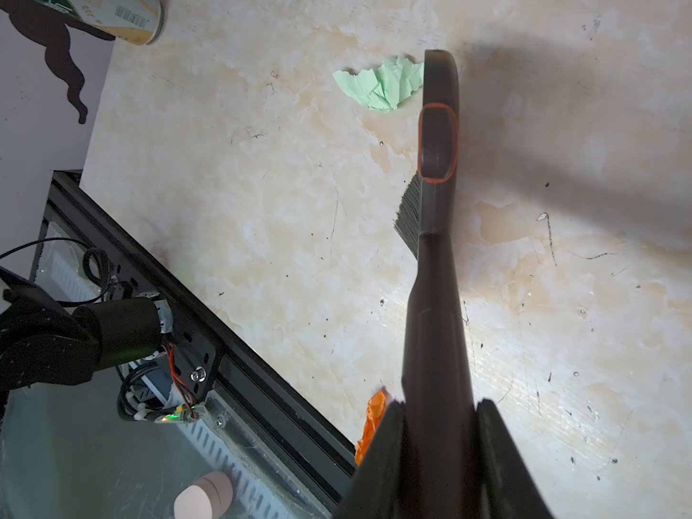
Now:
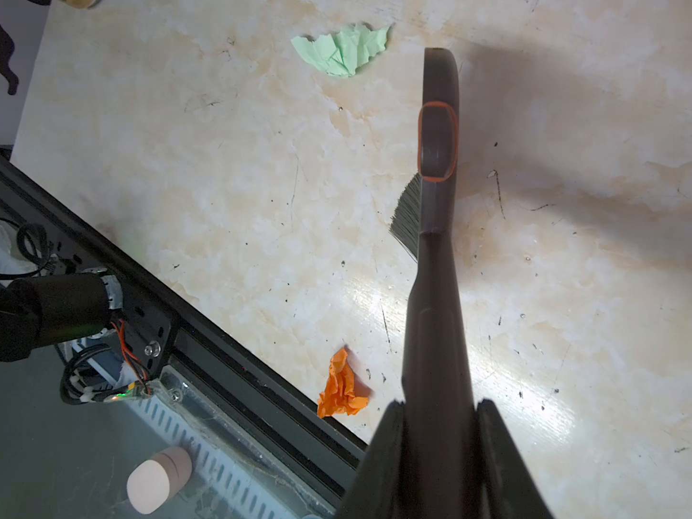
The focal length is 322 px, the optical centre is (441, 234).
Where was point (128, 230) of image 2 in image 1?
[179, 256]
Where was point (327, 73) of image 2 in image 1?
[368, 107]
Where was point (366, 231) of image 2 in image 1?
[405, 271]
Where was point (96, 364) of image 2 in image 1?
[149, 381]
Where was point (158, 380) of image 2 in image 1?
[203, 404]
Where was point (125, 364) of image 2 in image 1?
[174, 386]
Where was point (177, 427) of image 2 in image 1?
[219, 452]
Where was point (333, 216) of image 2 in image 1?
[372, 254]
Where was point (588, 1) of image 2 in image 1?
[657, 28]
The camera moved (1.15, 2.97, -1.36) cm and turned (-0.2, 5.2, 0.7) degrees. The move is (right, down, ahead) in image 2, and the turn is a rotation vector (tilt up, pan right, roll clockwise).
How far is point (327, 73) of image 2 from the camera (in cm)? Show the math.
Match in image 1: (368, 107)
Lens distortion: small, but non-square pixels can throw off triangulation
Depth ~ 28.3 cm
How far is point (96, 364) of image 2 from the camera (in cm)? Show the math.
Match in image 1: (149, 381)
Lens distortion: small, but non-square pixels can throw off triangulation
Depth ~ 36.8 cm
